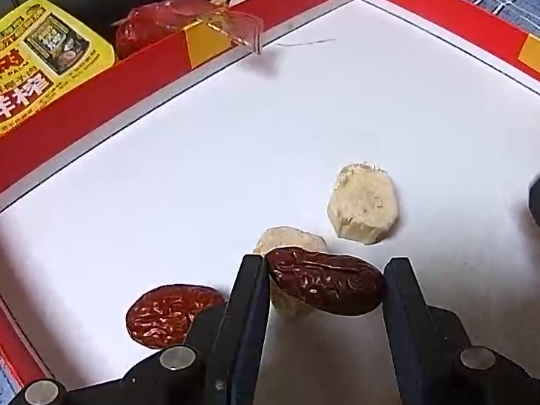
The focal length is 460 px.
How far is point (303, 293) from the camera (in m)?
0.115
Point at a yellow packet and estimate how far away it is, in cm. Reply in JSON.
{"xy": [29, 66], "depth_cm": 58.2}
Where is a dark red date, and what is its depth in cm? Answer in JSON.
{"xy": [326, 282], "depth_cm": 11.4}
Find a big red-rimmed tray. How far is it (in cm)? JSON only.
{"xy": [166, 62], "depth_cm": 18.7}
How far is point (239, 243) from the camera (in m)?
0.154
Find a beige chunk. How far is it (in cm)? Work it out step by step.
Position in the image: (363, 203)
Endpoints: (357, 242), (374, 165)
Size in the image = sqrt((374 - 357)^2 + (242 - 165)^2) = 79 px
Actual size: about 2.8 cm
Depth = focal length * actual size / size in the image = 460 * 2.8 / 79 = 16.3 cm
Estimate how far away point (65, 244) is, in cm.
14.3
